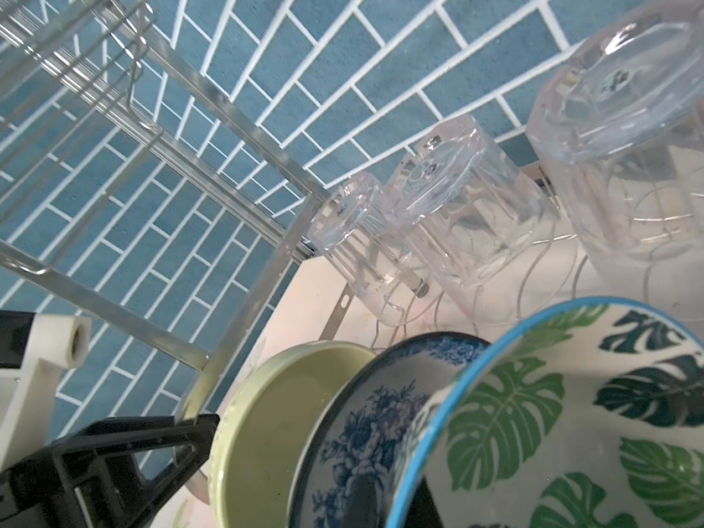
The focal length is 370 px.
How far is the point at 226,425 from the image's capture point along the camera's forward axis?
183 mm

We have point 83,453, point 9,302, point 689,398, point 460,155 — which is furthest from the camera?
point 9,302

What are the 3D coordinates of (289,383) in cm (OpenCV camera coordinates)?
(-3.1, 5.8, 19.5)

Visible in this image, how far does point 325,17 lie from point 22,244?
563 mm

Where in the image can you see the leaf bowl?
(593, 450)

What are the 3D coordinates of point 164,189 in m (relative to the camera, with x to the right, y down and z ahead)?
(-0.334, -0.124, 0.717)

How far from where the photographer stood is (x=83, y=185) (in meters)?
0.66

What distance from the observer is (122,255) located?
2.204 ft

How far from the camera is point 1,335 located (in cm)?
21.6

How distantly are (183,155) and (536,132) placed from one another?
692 millimetres

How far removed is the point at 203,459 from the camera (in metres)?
0.24

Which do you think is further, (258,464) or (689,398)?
(258,464)

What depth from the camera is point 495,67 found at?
30.1 centimetres

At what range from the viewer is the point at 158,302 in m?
0.69

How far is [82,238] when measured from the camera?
64.7 centimetres

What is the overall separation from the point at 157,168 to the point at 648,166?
755mm

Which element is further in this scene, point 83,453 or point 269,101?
point 269,101

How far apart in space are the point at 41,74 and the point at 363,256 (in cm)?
67.8
